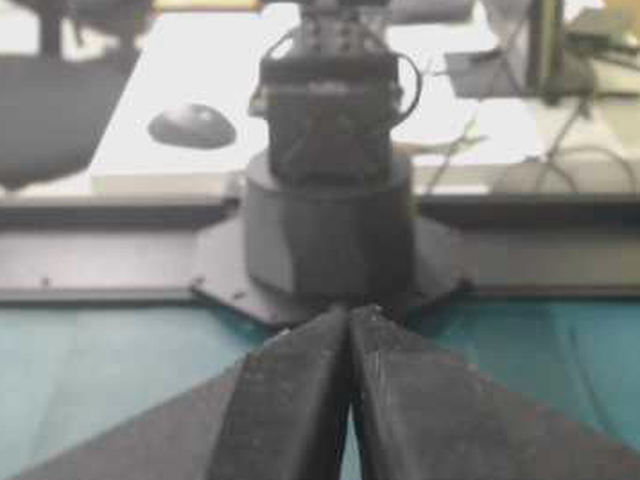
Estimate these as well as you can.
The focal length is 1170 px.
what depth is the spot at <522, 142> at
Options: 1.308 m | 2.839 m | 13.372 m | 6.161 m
1.308 m
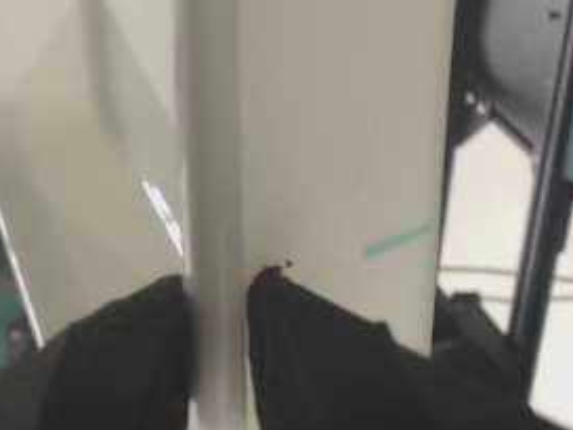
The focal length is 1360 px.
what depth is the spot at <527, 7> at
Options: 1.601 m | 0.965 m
0.965 m
